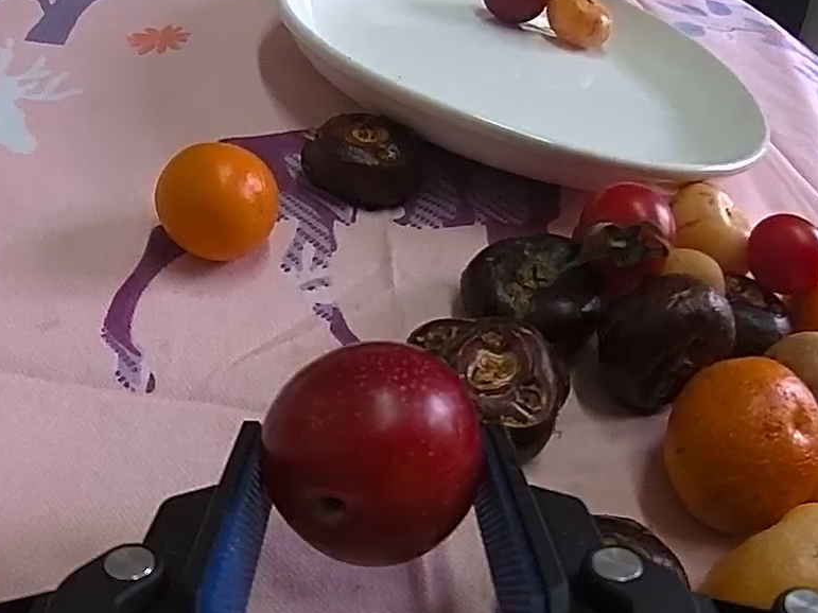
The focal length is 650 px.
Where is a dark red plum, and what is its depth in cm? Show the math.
Pixel: (373, 451)
Edges: (262, 454), (482, 454)
Span in pixels = 482 - 262 = 220 px
Real span ≈ 3.6 cm
Distance = focal length × real span / span in pixels = 650 × 3.6 / 220 = 10.6 cm
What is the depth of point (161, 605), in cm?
7.1
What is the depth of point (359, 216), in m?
0.227
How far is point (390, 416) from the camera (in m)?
0.100
